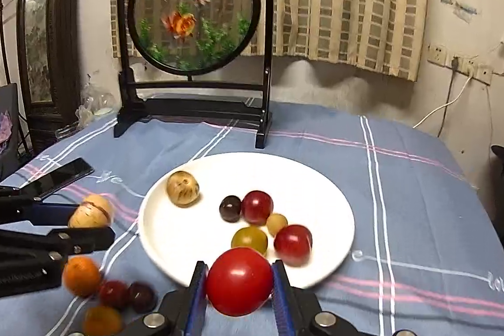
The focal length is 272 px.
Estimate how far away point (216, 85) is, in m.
0.538
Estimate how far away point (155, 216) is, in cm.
32.6
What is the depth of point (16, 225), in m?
0.268
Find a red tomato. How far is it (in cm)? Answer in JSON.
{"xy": [239, 281], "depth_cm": 10.2}
